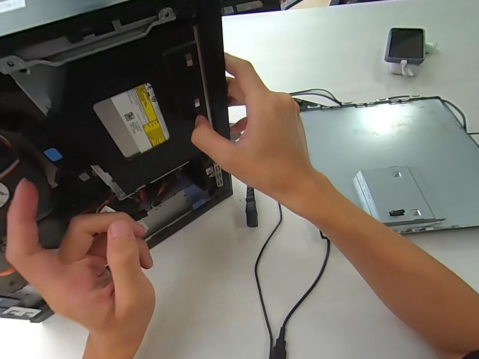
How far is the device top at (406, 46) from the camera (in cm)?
59.1
